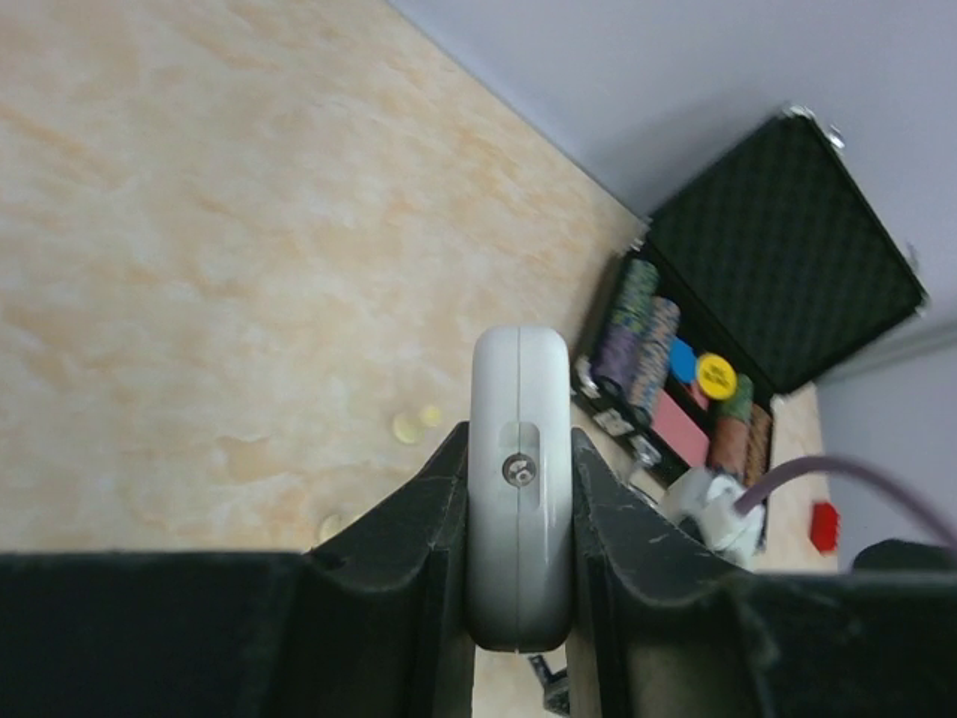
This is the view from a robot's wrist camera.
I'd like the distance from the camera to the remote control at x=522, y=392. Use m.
0.108
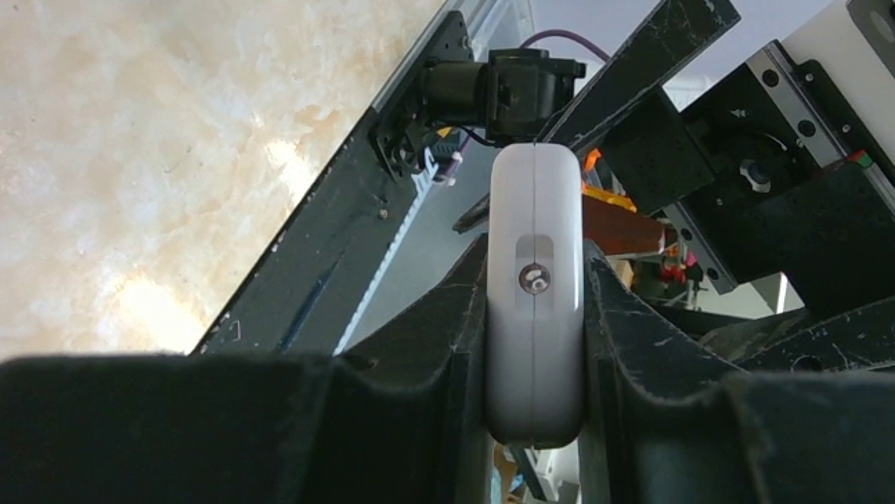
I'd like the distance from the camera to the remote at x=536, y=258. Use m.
0.105
